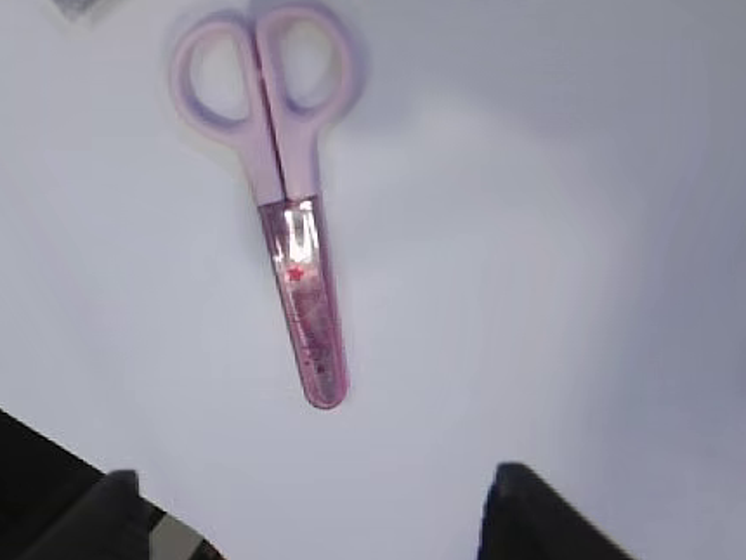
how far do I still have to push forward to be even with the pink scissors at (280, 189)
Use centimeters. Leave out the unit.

14.8

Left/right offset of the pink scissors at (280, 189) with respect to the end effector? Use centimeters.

left: 0.6

